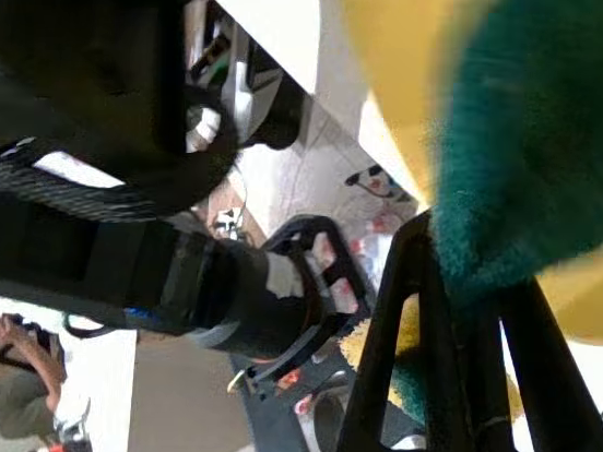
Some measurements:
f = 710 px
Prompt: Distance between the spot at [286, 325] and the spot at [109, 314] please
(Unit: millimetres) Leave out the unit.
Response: 135

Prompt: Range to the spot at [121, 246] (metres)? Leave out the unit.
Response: 0.458

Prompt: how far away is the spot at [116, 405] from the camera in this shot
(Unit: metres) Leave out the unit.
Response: 1.631

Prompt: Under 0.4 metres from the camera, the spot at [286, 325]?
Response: No.

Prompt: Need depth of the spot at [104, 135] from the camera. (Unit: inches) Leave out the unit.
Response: 6.0

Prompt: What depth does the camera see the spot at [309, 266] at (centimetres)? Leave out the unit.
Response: 56.7

